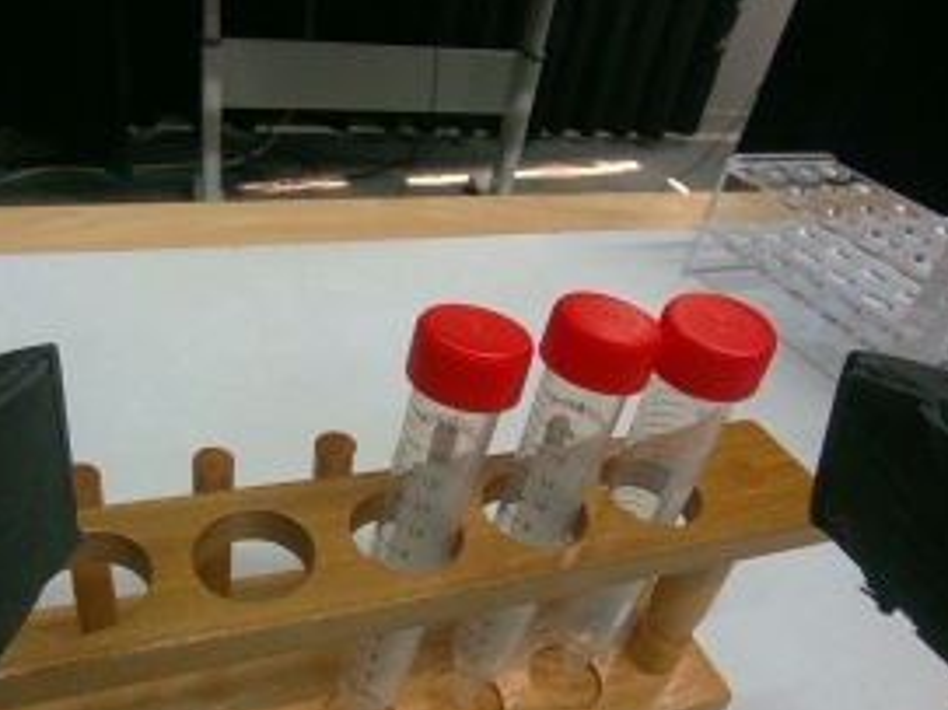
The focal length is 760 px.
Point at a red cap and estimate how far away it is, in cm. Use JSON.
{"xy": [470, 344], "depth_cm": 12.5}
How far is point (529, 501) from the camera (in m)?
0.156
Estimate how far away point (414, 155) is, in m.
2.199
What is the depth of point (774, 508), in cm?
17.2
